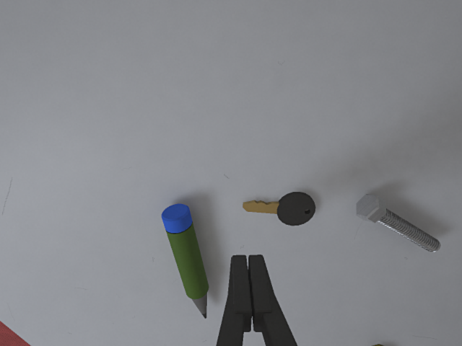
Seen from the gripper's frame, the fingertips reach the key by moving 3 cm to the right, 1 cm up and 4 cm forward.
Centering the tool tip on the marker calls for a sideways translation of 4 cm to the left.
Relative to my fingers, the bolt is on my right.
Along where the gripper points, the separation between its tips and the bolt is 3 cm.
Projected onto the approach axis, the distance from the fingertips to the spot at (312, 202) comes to 4 cm.
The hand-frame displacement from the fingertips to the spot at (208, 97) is 2 cm to the left, 8 cm up and 4 cm forward.
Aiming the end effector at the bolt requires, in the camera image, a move up.
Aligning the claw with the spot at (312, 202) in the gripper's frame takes 4 cm to the right and 1 cm up.
